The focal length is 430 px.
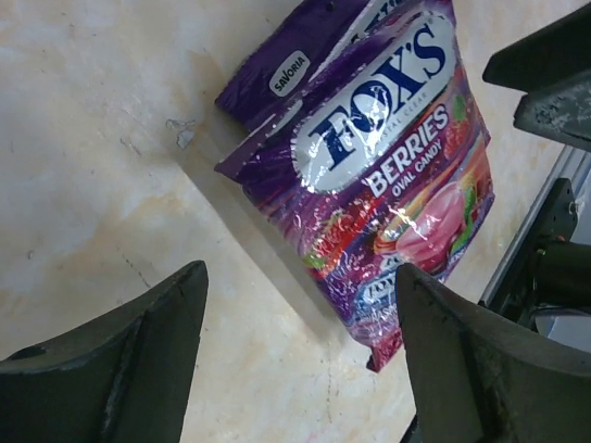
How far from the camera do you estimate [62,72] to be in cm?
13.7

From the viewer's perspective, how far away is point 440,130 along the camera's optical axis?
0.19m

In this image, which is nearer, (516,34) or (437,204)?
(437,204)

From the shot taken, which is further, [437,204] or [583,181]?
[583,181]

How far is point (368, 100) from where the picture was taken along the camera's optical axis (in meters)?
0.17

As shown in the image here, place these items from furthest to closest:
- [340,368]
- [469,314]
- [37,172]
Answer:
1. [340,368]
2. [37,172]
3. [469,314]

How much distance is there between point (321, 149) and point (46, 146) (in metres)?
0.09

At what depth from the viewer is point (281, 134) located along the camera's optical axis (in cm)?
15.7

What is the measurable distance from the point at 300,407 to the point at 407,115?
0.533 feet

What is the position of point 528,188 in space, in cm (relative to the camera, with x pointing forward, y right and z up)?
(39.1, 21.7, 3.1)

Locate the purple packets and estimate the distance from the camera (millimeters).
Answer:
[380,166], 177 millimeters

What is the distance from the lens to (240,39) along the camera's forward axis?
177mm

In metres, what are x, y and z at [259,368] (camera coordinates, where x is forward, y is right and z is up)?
(0.208, -0.018, -0.072)

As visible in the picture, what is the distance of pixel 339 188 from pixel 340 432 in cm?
16.7

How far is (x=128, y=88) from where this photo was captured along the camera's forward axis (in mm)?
151

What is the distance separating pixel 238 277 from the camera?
193 millimetres

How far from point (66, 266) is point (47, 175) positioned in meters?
0.03

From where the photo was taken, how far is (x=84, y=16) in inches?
5.47
